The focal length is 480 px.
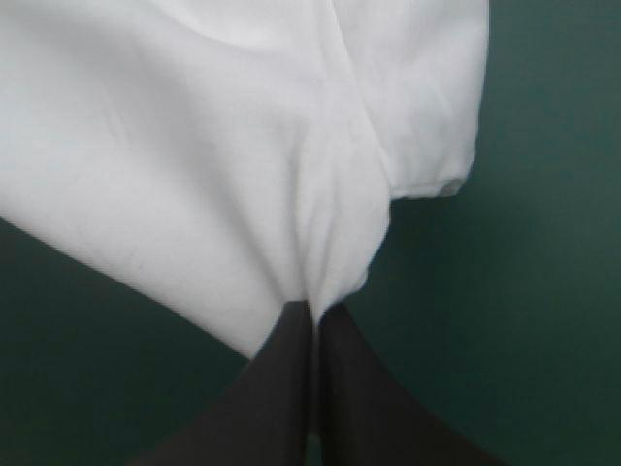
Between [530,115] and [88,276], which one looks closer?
[530,115]

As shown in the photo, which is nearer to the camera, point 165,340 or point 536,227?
point 536,227

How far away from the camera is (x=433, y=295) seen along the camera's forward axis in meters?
0.188

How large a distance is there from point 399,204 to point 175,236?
8.5 centimetres

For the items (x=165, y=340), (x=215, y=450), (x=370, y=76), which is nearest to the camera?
(x=215, y=450)

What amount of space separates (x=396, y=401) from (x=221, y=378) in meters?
0.155

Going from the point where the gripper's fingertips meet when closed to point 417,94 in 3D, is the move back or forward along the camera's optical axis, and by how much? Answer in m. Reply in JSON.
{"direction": "forward", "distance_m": 0.039}

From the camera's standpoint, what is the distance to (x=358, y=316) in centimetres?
19.7

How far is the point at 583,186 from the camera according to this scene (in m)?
0.169

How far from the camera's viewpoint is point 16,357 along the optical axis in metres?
0.241

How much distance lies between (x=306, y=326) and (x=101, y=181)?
115 millimetres

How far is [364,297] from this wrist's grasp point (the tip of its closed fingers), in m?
0.076

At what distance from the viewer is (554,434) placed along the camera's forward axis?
18.7 cm

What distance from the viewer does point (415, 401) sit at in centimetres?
7.7

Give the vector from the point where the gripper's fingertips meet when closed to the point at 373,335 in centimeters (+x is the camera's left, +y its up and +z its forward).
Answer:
(-2.5, -1.9, 7.5)

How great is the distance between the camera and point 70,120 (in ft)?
0.607

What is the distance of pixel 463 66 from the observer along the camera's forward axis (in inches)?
6.38

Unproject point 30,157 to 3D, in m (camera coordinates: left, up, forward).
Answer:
(0.106, 0.020, 0.184)

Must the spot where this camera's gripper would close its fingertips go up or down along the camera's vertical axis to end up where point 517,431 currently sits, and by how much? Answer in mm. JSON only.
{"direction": "down", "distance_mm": 55}

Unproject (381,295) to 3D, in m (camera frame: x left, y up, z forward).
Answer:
(-0.029, -0.034, 0.193)

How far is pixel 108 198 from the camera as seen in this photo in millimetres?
180

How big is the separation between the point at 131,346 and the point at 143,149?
0.323 feet

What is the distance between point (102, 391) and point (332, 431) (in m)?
0.187

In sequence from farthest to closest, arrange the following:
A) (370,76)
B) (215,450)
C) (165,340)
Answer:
(165,340), (370,76), (215,450)

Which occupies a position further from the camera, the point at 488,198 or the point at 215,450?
the point at 488,198

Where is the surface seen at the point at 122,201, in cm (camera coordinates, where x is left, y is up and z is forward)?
(6.9, 0.3, 17.9)

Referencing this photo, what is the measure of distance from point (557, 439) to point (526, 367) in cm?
3.1
